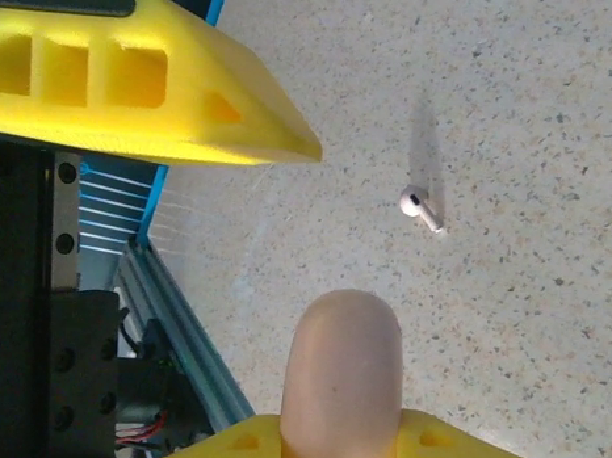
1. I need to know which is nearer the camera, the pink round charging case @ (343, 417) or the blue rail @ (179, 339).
pink round charging case
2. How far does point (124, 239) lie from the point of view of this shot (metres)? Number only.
0.782
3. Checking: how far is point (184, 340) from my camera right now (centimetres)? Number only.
52.4
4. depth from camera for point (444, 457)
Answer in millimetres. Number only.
71
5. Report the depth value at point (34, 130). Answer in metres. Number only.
0.087
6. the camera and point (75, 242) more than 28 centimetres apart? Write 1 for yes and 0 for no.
0
